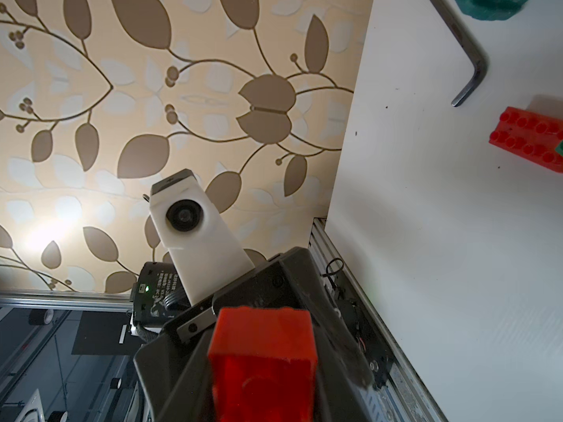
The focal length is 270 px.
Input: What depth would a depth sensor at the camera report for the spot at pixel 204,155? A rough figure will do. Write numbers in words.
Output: Sixty-five centimetres.
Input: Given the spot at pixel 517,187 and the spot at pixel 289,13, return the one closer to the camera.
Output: The spot at pixel 517,187.
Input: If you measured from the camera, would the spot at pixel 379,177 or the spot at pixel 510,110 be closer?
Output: The spot at pixel 510,110.
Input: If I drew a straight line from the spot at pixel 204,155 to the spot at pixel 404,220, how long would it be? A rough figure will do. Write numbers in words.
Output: Forty-seven centimetres.
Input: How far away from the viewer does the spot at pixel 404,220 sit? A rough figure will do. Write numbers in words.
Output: Thirty-eight centimetres.
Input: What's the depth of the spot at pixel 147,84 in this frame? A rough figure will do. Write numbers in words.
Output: Fifty-seven centimetres.
